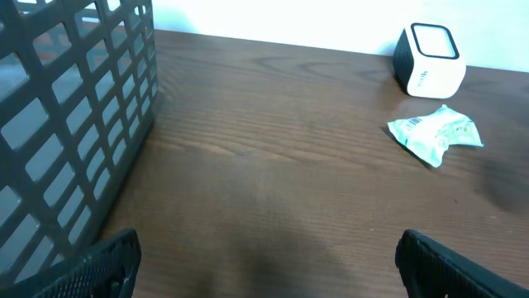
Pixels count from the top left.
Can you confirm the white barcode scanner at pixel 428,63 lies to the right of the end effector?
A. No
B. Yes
B
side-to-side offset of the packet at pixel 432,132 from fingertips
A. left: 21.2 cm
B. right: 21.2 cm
B
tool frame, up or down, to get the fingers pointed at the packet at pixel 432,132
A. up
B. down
B
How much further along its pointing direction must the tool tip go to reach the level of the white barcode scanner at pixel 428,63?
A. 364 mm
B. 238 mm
A
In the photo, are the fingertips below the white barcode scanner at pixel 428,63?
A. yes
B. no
A
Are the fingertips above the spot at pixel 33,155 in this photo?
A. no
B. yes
A
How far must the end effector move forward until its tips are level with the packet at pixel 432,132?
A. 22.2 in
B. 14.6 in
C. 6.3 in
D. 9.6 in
D
